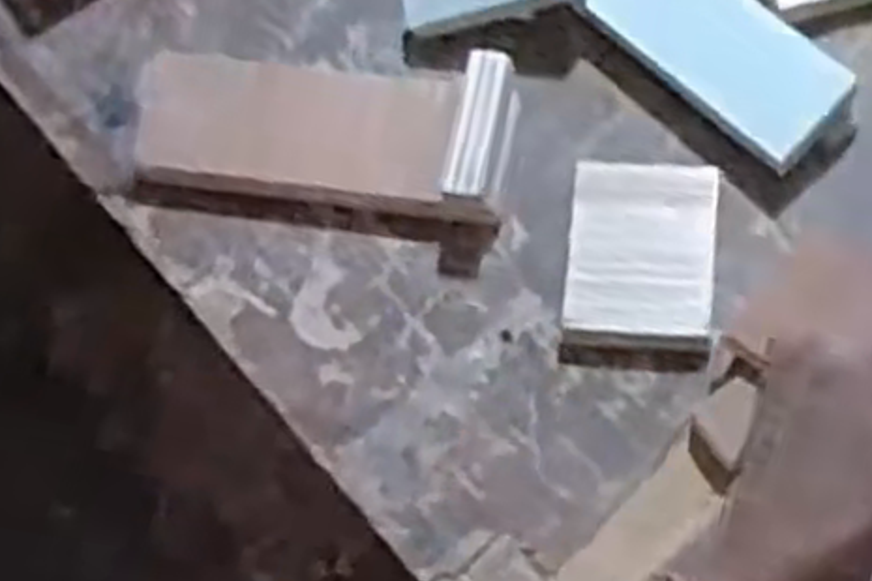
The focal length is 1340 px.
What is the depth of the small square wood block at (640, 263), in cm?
55.2
